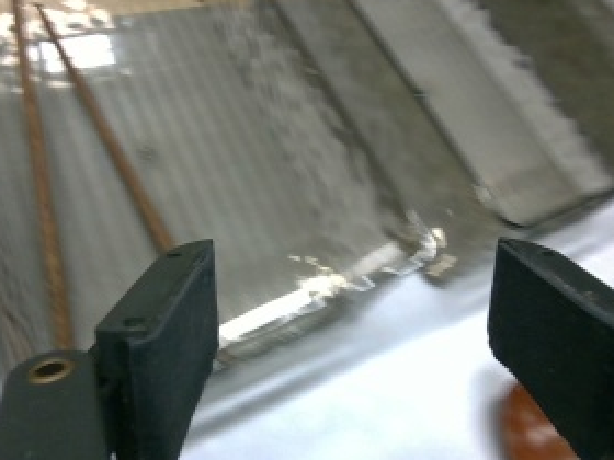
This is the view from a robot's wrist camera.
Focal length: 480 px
So how far away from us is the brown chopsticks located at (108,141) in this picture?
About 264mm
Compute the depth of the spot at pixel (246,314) in camera coordinates.
About 238mm
What distance separates the spot at pixel (156,209) from the camera?
About 253mm
